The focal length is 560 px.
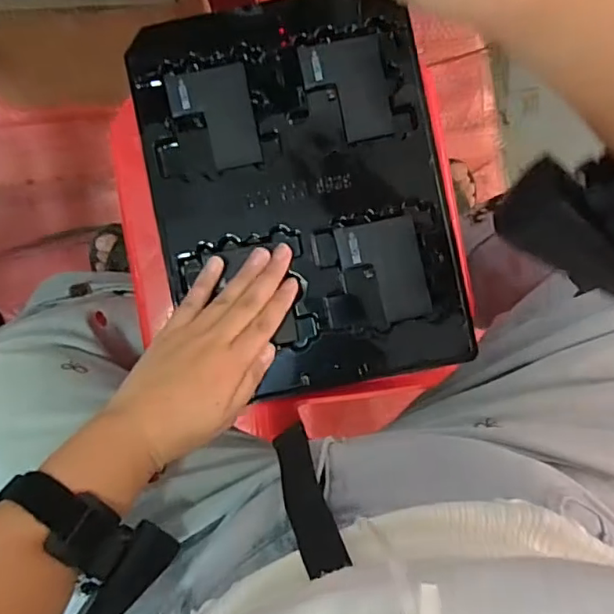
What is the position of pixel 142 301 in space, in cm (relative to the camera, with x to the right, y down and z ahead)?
(-15.2, -0.5, 51.8)

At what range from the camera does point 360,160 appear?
1.386ft

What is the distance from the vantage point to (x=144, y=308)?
517mm

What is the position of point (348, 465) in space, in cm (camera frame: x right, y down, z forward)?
(2.7, 10.2, 35.9)

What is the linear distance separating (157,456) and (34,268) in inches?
30.11

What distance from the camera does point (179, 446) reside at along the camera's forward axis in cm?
37.0

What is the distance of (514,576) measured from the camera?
0.180m

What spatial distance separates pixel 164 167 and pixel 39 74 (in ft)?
1.954

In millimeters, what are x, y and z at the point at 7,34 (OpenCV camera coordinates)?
(-431, -392, 807)

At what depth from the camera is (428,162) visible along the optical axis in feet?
1.384

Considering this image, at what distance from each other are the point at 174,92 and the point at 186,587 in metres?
0.351

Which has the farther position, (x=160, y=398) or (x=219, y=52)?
(x=219, y=52)

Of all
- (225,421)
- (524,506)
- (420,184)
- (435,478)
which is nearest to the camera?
(524,506)

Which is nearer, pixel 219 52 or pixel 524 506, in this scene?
pixel 524 506

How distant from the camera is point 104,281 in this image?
656 mm

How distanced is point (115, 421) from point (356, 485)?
6.20 inches

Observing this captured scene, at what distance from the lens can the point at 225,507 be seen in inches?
15.19

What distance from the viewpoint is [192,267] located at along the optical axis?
42.6 cm

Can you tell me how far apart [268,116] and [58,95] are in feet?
2.112

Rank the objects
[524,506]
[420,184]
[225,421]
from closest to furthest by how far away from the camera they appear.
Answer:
[524,506] → [225,421] → [420,184]

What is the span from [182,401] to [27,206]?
2.780ft

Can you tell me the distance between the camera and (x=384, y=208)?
421mm

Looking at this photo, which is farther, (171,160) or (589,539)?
(171,160)
